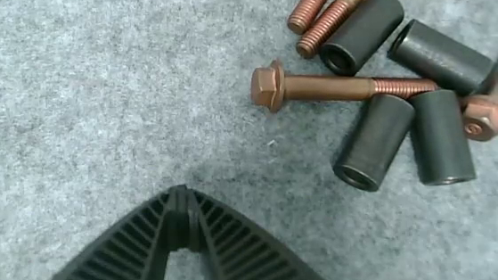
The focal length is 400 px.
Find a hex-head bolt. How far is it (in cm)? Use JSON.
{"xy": [481, 111], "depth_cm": 15.3}
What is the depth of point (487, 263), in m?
0.151
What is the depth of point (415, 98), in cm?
15.7
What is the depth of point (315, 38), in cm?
16.6
